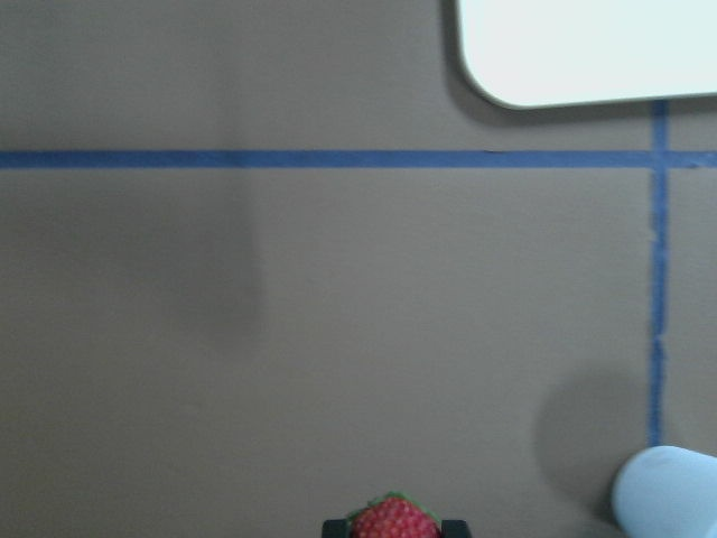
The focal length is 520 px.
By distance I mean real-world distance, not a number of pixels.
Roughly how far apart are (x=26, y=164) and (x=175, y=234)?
8.5 centimetres

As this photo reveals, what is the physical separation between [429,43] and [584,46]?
0.289ft

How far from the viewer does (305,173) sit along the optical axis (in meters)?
0.284

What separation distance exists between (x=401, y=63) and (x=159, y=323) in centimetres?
19.3

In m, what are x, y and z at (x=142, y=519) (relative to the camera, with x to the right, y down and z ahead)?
(-0.116, 0.133, 0.279)

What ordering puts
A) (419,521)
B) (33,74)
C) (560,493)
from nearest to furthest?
(419,521)
(33,74)
(560,493)

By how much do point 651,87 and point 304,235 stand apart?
212mm

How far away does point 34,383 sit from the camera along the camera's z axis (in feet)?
0.903

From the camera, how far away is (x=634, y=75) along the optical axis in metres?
0.296

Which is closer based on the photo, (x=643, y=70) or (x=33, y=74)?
(x=33, y=74)

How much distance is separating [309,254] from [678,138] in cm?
22.2

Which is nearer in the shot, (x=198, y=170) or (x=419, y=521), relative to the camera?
(x=419, y=521)

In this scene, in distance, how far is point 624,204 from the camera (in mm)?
297

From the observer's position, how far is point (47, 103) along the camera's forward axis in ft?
0.900

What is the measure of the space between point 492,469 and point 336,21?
262 millimetres

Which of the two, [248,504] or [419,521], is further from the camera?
[248,504]

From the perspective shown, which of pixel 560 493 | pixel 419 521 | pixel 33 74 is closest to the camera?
pixel 419 521

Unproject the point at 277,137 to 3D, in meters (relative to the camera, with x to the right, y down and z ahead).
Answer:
(-0.044, -0.073, 0.283)

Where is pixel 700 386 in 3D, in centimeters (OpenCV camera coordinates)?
(19.8, 6.6, 30.1)

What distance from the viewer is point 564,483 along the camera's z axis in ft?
0.969

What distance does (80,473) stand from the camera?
0.277m

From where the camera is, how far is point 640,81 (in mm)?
295

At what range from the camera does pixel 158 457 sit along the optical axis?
11.00 inches
